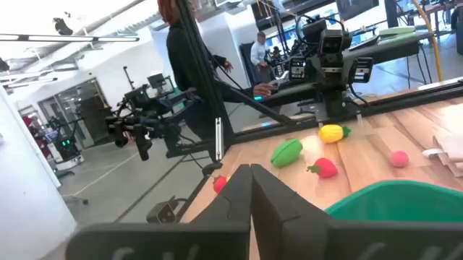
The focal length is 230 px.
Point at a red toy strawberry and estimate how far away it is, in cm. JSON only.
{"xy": [323, 168], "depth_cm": 45.1}
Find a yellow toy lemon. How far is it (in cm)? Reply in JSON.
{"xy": [331, 133], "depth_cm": 57.4}
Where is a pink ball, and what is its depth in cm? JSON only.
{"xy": [399, 157], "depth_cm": 41.0}
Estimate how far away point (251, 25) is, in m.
4.725
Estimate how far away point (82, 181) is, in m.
3.857
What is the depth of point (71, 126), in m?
4.641
